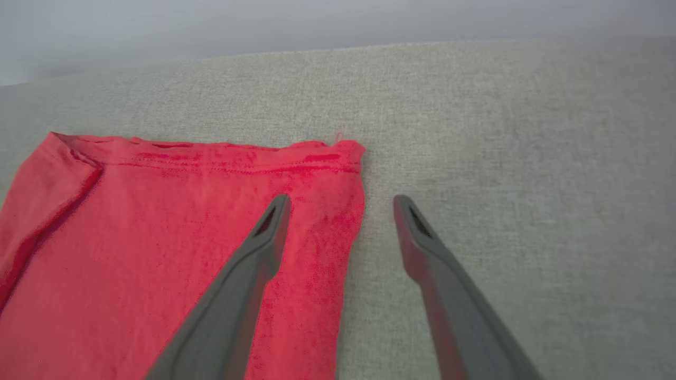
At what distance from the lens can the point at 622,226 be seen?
0.13 meters

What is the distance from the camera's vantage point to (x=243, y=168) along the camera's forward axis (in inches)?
6.96

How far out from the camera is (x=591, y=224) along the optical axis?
13.2 cm

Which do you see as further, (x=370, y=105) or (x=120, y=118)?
(x=120, y=118)

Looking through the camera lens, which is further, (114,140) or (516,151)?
(114,140)

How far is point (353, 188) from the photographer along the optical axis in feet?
0.51

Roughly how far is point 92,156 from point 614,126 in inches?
14.50

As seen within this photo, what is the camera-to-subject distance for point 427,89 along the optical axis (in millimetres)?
178

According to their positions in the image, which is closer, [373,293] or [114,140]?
[373,293]

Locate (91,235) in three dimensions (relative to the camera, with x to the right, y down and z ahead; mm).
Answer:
(-175, 36, 176)

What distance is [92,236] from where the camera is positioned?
0.17m

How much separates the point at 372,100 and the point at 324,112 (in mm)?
35

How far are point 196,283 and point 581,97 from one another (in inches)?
10.60

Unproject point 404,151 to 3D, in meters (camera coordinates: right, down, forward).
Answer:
(0.043, -0.022, 0.162)

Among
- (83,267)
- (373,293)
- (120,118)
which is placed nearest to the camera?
(373,293)

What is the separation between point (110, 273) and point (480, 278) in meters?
0.23

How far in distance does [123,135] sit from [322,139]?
0.17 m

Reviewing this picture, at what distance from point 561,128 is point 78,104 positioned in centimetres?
40.2

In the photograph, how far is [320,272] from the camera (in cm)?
14.5

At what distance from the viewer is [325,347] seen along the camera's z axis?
0.438 ft

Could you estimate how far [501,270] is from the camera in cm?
13.2

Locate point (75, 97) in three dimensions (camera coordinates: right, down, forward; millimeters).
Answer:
(-264, -89, 248)

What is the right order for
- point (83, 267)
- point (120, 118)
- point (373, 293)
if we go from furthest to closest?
1. point (120, 118)
2. point (83, 267)
3. point (373, 293)
